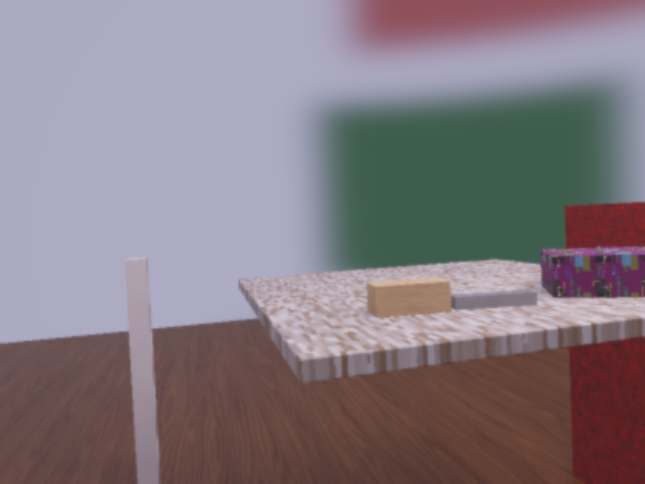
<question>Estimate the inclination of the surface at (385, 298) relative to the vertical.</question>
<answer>0°.</answer>
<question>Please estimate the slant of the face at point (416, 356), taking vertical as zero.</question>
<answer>0°.</answer>
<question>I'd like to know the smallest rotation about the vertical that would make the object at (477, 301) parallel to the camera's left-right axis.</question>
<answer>2°.</answer>
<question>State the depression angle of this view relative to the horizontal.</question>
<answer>2°.</answer>
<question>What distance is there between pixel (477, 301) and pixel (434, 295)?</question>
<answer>7.9 centimeters.</answer>
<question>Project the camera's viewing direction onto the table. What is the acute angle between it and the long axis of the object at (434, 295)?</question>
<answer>81°.</answer>
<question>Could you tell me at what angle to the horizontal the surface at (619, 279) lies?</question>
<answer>90°.</answer>
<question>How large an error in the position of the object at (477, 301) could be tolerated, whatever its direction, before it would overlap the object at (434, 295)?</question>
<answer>1.1 centimeters.</answer>
